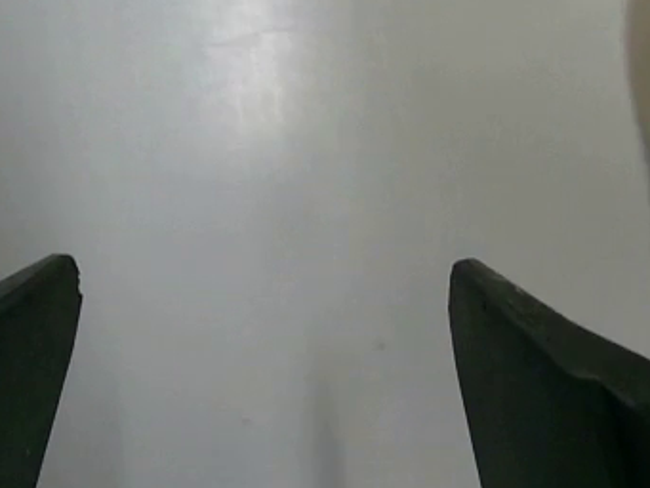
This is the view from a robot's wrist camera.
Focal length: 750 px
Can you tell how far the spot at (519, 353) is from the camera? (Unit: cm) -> about 10.5 cm
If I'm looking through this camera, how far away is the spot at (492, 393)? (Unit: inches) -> about 4.7 in
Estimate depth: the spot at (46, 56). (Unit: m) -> about 0.290 m
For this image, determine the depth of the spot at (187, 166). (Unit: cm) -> about 29.8 cm
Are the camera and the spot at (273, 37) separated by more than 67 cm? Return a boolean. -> false
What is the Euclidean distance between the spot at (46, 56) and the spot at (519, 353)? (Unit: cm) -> about 24.8 cm
